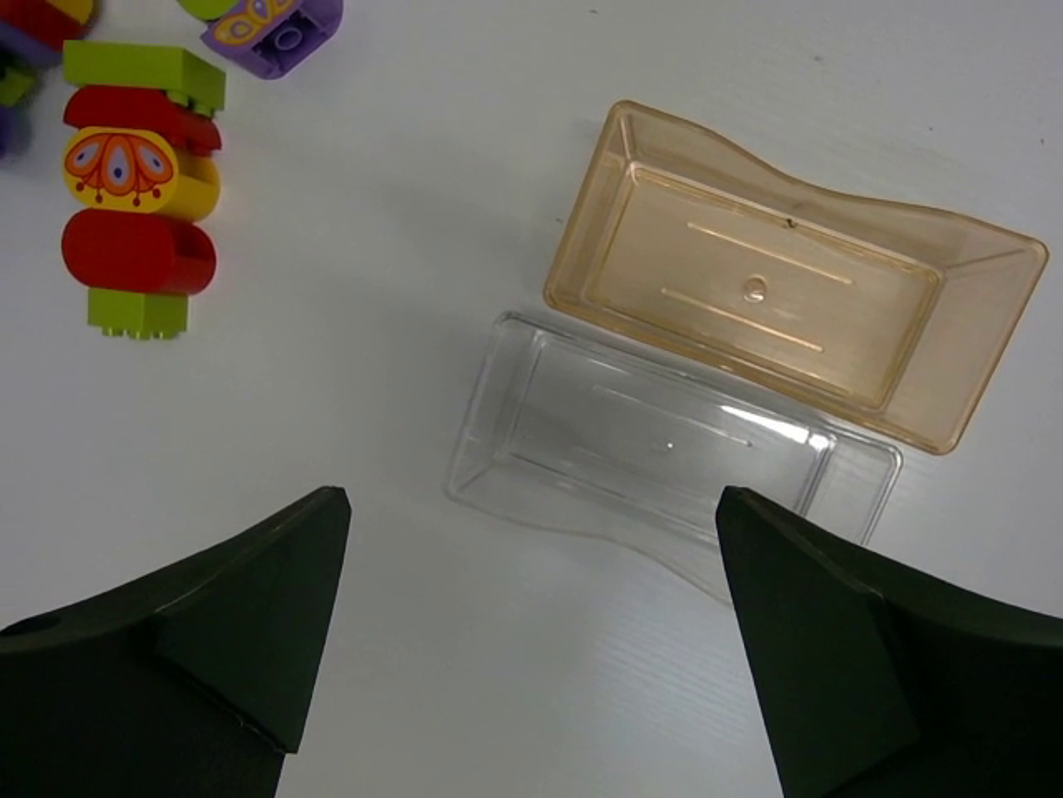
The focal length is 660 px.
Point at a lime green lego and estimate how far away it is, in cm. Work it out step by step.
Pixel: (142, 316)
Opposite edges: (135, 338), (139, 293)
Apparent size = √((139 − 135)² + (338 − 293)²) = 45 px
Real size ≈ 2.2 cm
Depth = focal length × real size / apparent size = 660 × 2.2 / 45 = 32.3 cm
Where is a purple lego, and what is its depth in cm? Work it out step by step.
Pixel: (268, 34)
Opposite edges: (203, 39), (326, 39)
Apparent size = 326 − 203 = 123 px
Real size ≈ 5.5 cm
Depth = focal length × real size / apparent size = 660 × 5.5 / 123 = 29.5 cm
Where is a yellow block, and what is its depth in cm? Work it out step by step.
Pixel: (117, 167)
Opposite edges: (136, 212), (148, 131)
Apparent size = √((148 − 136)² + (212 − 131)²) = 82 px
Real size ≈ 3.8 cm
Depth = focal length × real size / apparent size = 660 × 3.8 / 82 = 30.6 cm
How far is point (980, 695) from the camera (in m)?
0.06
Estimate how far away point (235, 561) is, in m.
0.10
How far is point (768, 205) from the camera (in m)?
0.29
